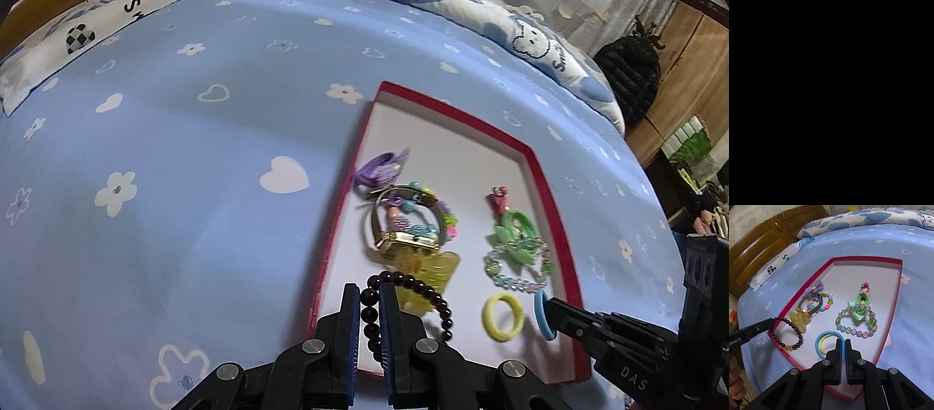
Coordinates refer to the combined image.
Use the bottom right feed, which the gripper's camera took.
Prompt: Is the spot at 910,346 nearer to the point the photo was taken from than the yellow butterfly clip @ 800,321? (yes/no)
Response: yes

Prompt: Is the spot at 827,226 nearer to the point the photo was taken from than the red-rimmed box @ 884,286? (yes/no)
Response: no

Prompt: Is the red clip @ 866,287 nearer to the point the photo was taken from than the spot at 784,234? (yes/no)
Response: yes

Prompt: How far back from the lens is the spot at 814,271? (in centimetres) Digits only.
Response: 35.4

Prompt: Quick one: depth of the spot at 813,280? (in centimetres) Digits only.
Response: 27.3

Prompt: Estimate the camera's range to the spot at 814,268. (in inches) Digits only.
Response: 14.7

